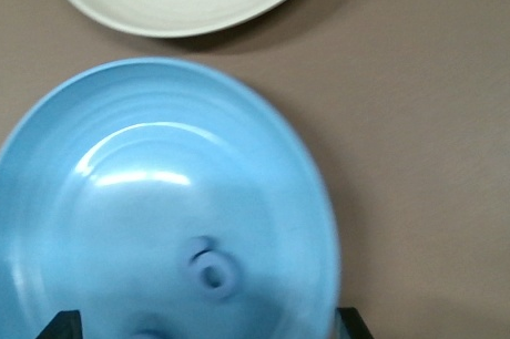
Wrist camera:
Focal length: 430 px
In the eye-in-hand camera, the up/down gap between the gripper's aim and the blue plate at pixel <47, 180> is 4 centimeters up.
Counting only the direction the gripper points, the blue plate at pixel <47, 180> is ahead of the jaw tips by 8 centimeters.
I need to move sideways to line up with the blue plate at pixel <47, 180>, and the move is 9 centimeters left.
